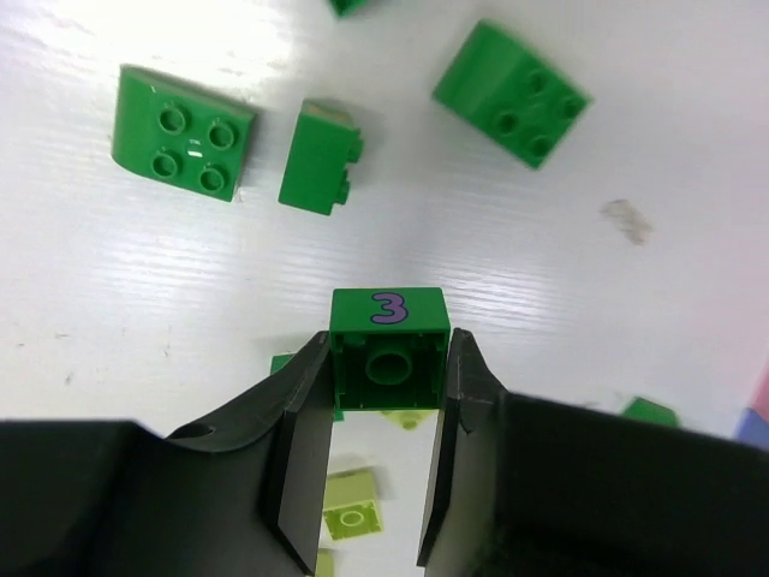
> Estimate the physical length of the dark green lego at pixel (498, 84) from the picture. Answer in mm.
48 millimetres
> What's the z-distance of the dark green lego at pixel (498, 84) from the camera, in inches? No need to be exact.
6 inches
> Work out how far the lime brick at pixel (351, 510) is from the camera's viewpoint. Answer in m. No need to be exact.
0.27 metres
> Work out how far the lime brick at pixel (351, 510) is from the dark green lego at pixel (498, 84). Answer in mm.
230 millimetres
